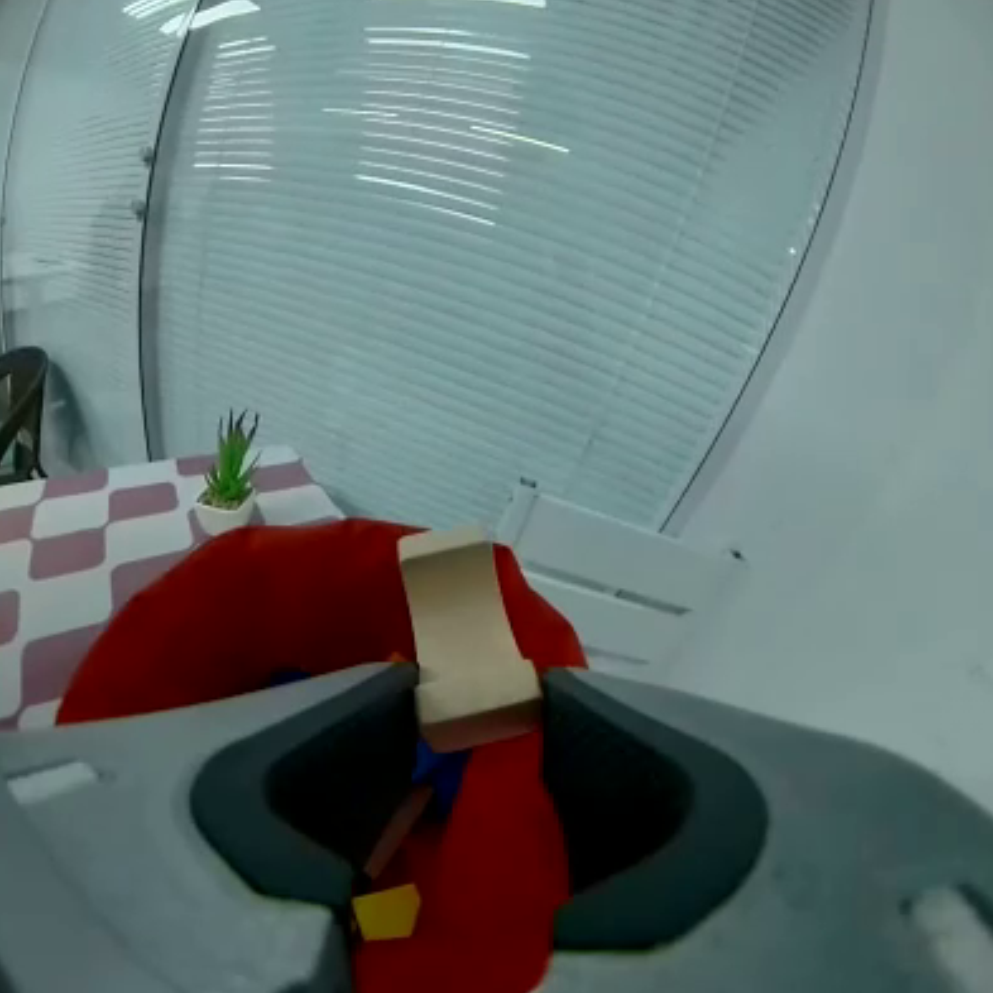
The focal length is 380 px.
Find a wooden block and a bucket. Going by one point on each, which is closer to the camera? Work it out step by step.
Wooden block: pixel (463, 640), depth ≈ 10.9 cm
Bucket: pixel (228, 602), depth ≈ 14.1 cm
Comparison: 10.9 < 14.1
Closer to the camera: wooden block
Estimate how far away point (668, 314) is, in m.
0.445
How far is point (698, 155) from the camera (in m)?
0.346
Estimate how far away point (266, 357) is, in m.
0.608
